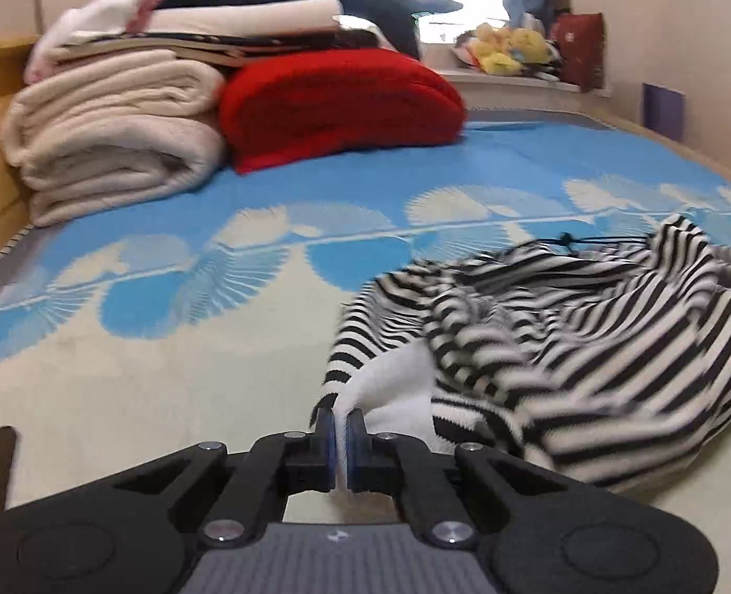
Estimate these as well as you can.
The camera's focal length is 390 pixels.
Locate a bed mat and estimate the distance from the camera (meters).
column 142, row 391, 0.312 metres

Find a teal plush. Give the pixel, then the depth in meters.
Can't see any teal plush

